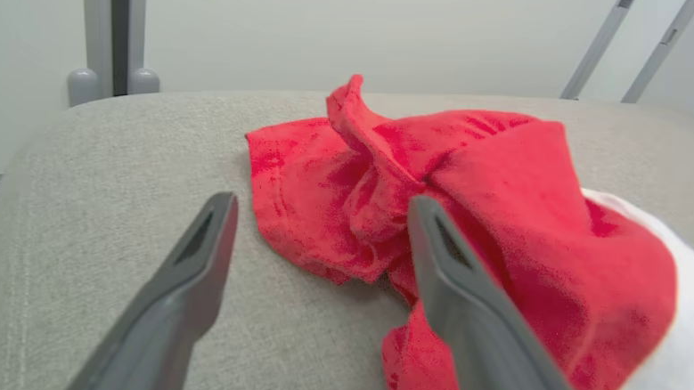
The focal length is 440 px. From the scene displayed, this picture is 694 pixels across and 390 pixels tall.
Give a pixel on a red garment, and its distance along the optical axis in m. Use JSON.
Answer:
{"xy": [542, 251], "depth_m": 0.127}

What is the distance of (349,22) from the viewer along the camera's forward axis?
2.425 feet

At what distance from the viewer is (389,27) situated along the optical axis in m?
0.787

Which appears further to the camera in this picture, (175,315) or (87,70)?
(87,70)

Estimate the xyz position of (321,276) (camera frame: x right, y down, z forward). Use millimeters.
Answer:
(-13, 39, 211)

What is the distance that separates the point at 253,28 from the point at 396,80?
0.332 metres

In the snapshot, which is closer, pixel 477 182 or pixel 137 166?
pixel 477 182

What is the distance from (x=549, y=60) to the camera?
3.624 feet

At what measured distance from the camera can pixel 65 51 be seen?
0.542 m

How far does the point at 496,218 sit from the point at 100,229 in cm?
19.3

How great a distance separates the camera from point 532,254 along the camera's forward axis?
0.128m

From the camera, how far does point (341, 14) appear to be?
2.365ft

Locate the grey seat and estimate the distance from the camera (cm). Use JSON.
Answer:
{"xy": [116, 162], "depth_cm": 26.4}

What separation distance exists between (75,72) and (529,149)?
2.001ft

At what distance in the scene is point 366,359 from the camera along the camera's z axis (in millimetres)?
181

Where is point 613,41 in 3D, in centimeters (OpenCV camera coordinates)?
(67.8, -39.2, 111.9)

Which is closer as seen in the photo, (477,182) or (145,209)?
(477,182)

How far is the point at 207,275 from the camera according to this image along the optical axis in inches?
3.15

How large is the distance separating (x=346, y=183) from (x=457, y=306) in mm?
149
